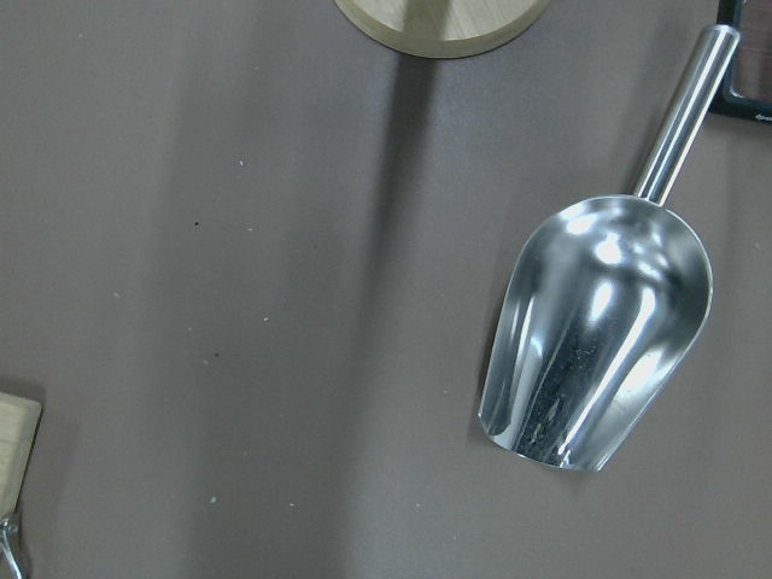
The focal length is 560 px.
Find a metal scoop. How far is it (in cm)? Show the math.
Position in the image: (607, 300)
Edge pixels: (572, 206), (710, 302)
Size in pixels = √((710 - 572)² + (302 - 206)²) = 168 px
Real size ≈ 8.5 cm
Depth = focal length · real size / size in pixels = 560 · 8.5 / 168 = 28.3 cm
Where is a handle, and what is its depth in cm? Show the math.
Position in the image: (717, 42)
Edge pixels: (646, 198), (725, 25)
Size in pixels = √((725 - 646)² + (198 - 25)²) = 190 px
Real size ≈ 9.6 cm
Depth = focal length · real size / size in pixels = 560 · 9.6 / 190 = 28.3 cm
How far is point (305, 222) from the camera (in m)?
0.33
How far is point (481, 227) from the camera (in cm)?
32.5
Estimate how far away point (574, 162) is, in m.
0.33
